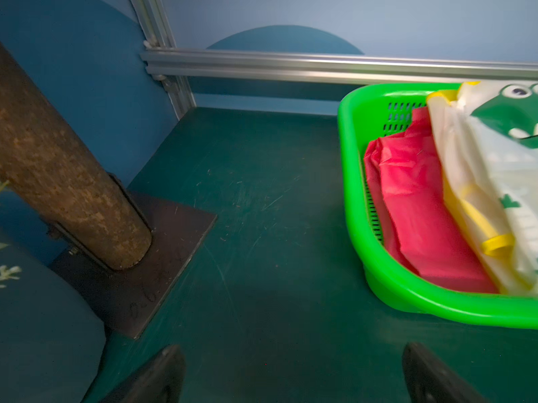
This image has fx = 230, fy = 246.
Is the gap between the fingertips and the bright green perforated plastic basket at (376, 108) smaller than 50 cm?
Yes.

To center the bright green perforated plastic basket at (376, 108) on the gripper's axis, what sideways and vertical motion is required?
Right 10.0 cm; up 6.6 cm.

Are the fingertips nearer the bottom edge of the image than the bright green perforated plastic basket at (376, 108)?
Yes.

